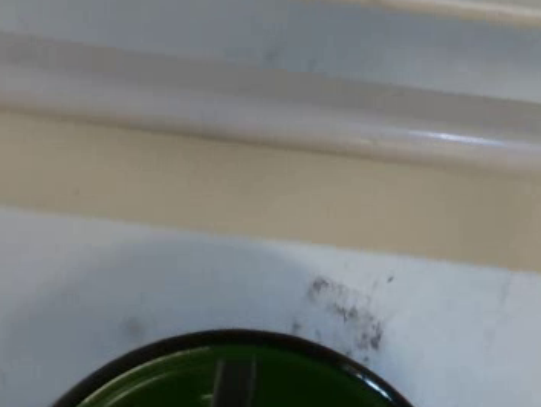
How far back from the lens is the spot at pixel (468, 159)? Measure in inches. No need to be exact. It's about 10 inches away.
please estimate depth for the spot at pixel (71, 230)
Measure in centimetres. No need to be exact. It's 36 centimetres away.
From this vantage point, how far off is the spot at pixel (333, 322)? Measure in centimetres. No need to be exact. That's 35 centimetres.
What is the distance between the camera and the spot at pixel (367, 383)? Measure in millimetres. It's about 321 millimetres away.
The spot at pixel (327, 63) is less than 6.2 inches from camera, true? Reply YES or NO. NO
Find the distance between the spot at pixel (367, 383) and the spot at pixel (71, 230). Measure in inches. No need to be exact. 5 inches
